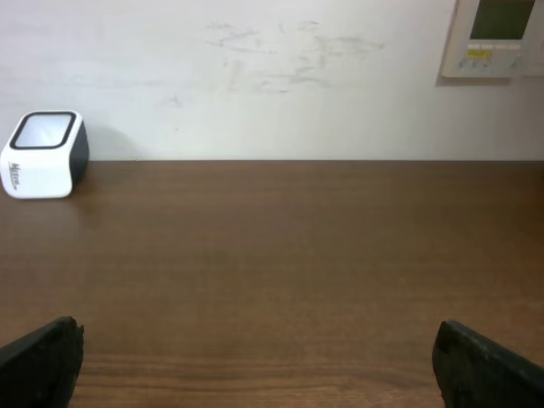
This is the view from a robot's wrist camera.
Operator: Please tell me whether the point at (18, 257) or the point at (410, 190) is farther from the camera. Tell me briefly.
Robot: The more distant is the point at (410, 190).
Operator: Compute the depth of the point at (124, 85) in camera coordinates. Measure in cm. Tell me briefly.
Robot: Approximately 56.3 cm.
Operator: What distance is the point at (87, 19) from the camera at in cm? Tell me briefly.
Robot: Its depth is about 51.3 cm.
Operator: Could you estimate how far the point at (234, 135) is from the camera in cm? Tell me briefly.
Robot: Maybe 62.3 cm.
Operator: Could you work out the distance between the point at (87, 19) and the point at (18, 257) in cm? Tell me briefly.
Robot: My estimate is 34.9 cm.
